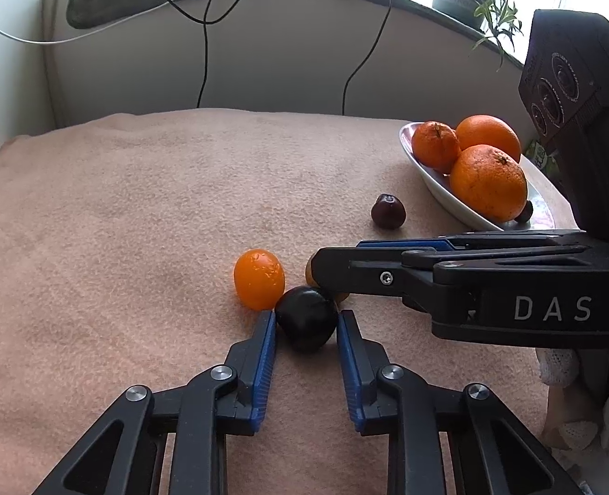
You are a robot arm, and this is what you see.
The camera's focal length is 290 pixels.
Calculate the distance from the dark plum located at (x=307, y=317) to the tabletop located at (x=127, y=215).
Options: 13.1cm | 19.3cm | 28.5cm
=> 13.1cm
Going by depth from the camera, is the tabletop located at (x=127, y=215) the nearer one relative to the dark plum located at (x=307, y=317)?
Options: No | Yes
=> No
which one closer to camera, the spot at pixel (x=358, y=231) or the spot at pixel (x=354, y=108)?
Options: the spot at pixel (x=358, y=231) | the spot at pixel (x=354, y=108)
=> the spot at pixel (x=358, y=231)
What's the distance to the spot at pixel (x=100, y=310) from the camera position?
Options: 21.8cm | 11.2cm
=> 11.2cm
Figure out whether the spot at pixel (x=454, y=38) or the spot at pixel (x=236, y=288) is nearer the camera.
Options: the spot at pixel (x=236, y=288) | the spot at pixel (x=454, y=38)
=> the spot at pixel (x=236, y=288)
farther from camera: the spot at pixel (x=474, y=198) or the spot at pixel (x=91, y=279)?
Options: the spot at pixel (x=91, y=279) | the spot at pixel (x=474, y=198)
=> the spot at pixel (x=474, y=198)
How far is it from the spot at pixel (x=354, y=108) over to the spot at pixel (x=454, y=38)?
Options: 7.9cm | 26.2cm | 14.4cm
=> 26.2cm
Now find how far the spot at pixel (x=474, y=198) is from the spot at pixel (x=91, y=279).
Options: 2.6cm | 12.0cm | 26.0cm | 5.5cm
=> 26.0cm
